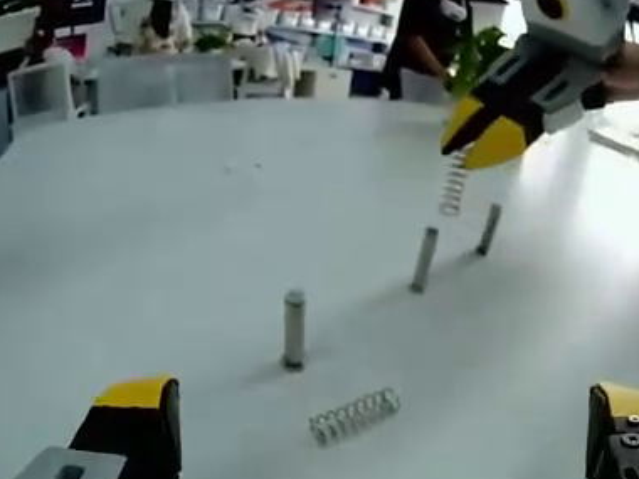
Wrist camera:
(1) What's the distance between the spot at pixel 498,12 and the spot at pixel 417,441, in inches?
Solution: Estimated: 252.6 inches.
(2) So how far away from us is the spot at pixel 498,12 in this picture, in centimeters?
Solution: 447.0 centimeters.
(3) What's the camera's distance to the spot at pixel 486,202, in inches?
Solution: About 19.4 inches.
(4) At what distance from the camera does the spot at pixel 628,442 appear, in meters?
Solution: Close to 0.053 meters.
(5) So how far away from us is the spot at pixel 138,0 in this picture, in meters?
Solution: 3.473 meters.
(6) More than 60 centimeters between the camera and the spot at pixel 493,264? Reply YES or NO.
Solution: NO
